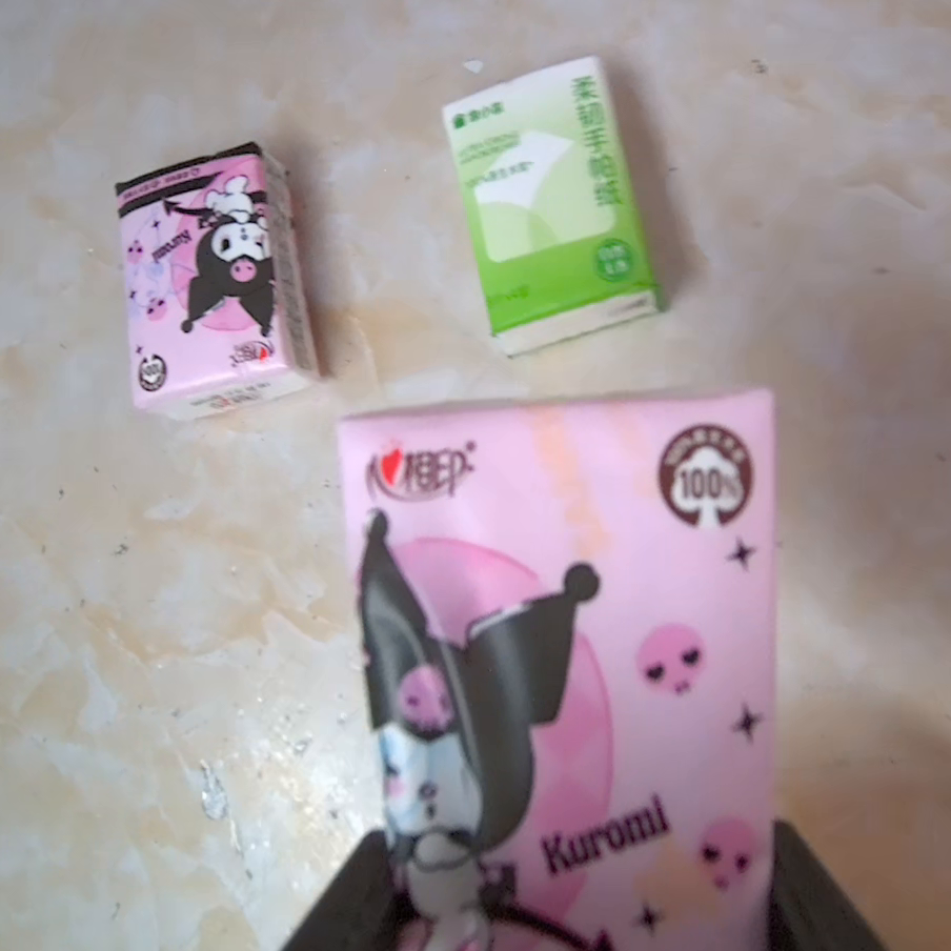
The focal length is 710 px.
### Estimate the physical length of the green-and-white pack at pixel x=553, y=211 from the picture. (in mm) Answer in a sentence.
From one end to the other, the green-and-white pack at pixel x=553, y=211 is roughly 78 mm.

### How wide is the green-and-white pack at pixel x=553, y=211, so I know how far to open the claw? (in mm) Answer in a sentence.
The physical width of the green-and-white pack at pixel x=553, y=211 comes out to 50 mm.

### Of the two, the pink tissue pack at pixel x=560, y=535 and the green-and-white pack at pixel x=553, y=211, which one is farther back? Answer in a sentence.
Measured from the camera, the farther of the pink tissue pack at pixel x=560, y=535 and the green-and-white pack at pixel x=553, y=211 is the green-and-white pack.

